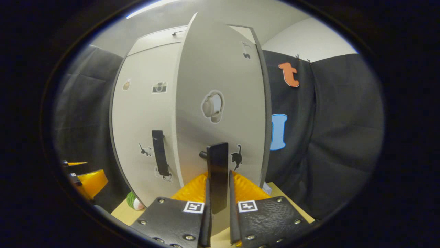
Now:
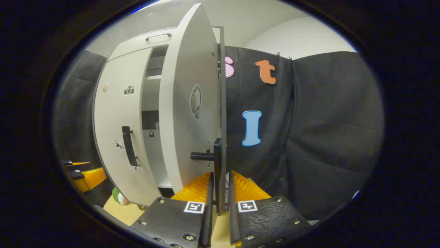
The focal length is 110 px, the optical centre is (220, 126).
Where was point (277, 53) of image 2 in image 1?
[297, 56]
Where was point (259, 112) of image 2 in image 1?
[285, 116]
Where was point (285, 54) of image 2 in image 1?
[303, 56]
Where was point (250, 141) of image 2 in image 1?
[276, 145]
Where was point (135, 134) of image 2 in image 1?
[167, 138]
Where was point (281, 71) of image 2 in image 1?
[302, 74]
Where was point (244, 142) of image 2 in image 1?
[271, 147]
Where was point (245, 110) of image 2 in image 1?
[272, 114]
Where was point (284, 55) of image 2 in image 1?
[303, 58]
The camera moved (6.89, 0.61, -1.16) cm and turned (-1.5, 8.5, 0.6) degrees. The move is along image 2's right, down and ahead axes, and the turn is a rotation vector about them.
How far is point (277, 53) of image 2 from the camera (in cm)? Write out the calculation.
In image 1: (297, 56)
Lens distortion: too large to triangulate
Estimated depth ≈ 75.7 cm
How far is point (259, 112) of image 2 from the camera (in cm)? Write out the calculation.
In image 1: (285, 116)
Lens distortion: too large to triangulate
Estimated depth ≈ 75.3 cm
